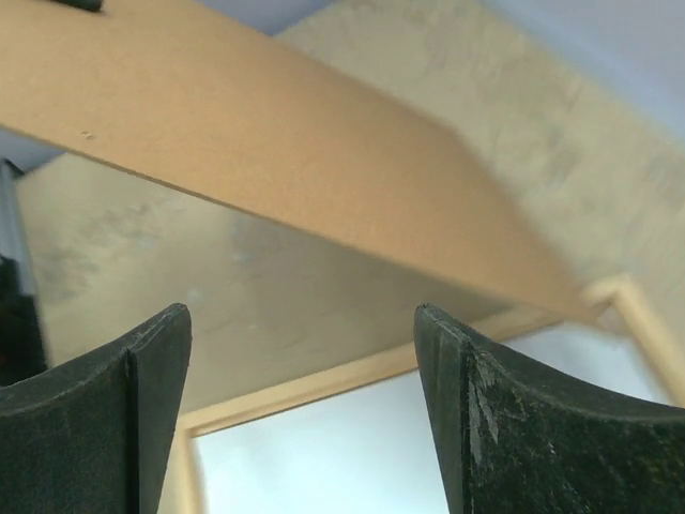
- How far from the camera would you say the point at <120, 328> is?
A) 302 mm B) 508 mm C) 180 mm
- B
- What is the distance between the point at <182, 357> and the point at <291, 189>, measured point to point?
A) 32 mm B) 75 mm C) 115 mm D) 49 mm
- C
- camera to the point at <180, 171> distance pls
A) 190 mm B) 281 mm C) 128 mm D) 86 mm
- A
